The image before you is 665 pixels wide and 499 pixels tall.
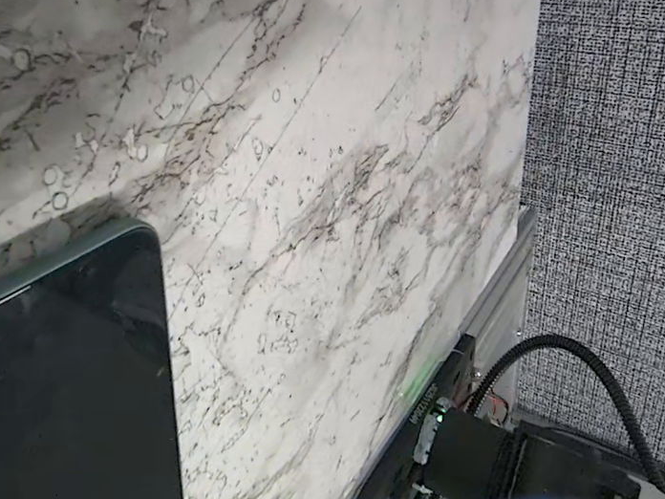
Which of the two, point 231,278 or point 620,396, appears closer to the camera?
point 231,278

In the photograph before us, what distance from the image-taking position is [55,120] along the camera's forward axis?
0.176 metres

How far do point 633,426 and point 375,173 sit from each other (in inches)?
12.23

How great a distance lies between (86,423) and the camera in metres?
0.206

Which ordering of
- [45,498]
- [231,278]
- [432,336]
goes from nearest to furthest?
[45,498]
[231,278]
[432,336]

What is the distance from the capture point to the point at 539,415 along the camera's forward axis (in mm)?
869

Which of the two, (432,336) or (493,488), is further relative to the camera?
(432,336)

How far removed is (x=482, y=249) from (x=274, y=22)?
386 mm

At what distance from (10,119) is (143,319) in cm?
7.7

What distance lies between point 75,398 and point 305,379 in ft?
0.540

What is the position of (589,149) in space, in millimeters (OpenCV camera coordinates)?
(268, -102, 686)

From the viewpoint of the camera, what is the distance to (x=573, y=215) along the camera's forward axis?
2.390ft

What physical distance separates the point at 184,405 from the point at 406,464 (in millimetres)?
275

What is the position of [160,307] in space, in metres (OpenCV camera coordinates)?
(-0.059, 0.018, 0.220)

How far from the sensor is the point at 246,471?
0.317 m

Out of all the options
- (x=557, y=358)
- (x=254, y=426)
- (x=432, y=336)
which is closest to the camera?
(x=254, y=426)

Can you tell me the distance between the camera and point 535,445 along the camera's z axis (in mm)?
482

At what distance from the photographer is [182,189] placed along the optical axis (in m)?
0.229

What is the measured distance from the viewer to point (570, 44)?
25.45 inches

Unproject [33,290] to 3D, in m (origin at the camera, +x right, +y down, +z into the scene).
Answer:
(-0.082, 0.010, 0.173)

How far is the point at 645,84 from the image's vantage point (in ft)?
2.072

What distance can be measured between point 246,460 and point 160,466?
3.05 inches

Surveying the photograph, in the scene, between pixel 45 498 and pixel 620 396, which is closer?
pixel 45 498
